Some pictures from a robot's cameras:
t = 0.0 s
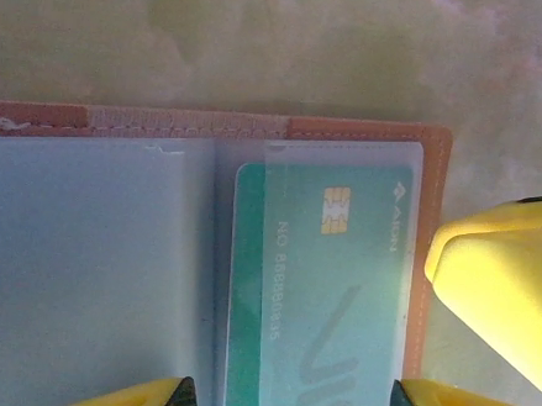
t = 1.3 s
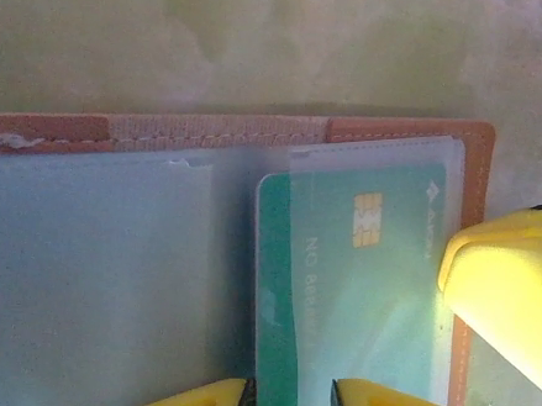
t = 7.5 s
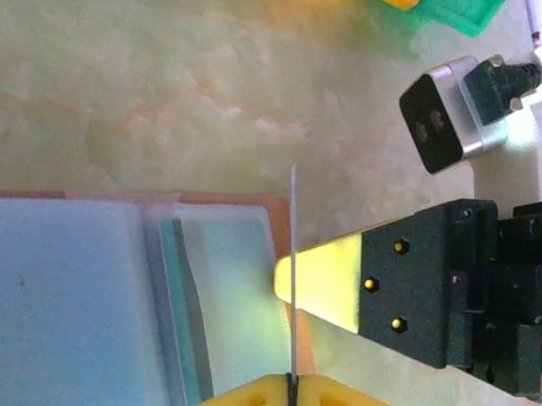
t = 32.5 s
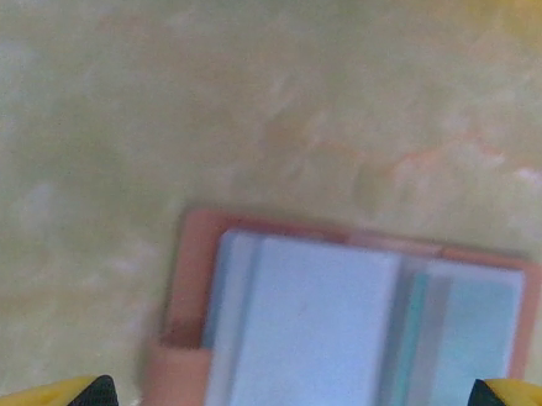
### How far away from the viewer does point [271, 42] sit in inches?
around 6.4 in

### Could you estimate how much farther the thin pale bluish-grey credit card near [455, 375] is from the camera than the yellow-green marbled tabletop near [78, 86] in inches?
around 1.8 in

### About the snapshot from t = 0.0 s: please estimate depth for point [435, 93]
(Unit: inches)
around 5.7 in

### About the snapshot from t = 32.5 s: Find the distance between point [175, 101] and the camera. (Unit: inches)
around 6.0 in

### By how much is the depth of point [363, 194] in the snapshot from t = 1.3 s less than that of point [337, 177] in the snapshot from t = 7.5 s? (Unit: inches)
6.4 in

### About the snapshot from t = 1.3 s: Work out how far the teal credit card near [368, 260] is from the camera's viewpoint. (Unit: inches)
around 4.0 in

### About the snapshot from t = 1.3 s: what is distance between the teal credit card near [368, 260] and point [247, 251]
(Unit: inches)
around 1.1 in

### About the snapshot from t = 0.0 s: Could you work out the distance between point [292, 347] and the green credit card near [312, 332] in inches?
around 0.3 in

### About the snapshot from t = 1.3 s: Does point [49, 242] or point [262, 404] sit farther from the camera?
point [262, 404]

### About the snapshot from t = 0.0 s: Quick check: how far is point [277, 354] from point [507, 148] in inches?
around 4.7 in

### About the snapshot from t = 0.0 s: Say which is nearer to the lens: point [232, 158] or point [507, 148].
point [232, 158]

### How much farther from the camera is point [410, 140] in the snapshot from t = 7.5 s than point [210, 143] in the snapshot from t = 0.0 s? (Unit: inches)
9.4 in

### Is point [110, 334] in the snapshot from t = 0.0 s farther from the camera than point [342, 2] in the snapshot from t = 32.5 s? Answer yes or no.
no

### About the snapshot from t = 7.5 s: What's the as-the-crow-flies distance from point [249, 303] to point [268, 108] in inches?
around 3.7 in

